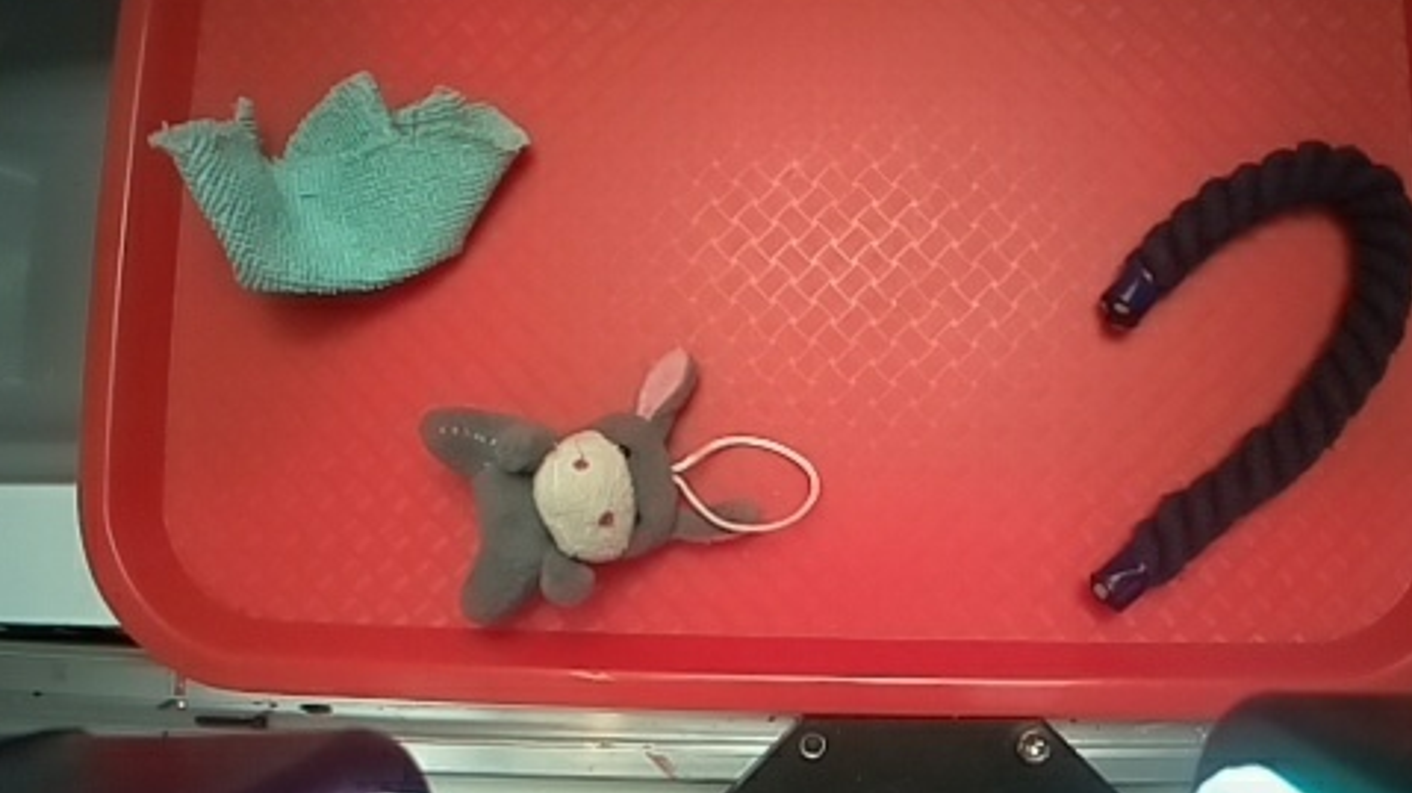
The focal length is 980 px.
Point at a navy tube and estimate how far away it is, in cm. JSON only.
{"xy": [1381, 284], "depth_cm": 28.2}
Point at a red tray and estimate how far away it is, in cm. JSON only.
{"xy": [859, 104], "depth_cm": 29.7}
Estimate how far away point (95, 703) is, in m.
0.289
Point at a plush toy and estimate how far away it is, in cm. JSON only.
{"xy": [573, 496], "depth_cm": 24.9}
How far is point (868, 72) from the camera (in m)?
0.297
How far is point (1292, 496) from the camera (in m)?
0.284
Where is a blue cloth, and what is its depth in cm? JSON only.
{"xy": [340, 187], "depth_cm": 28.0}
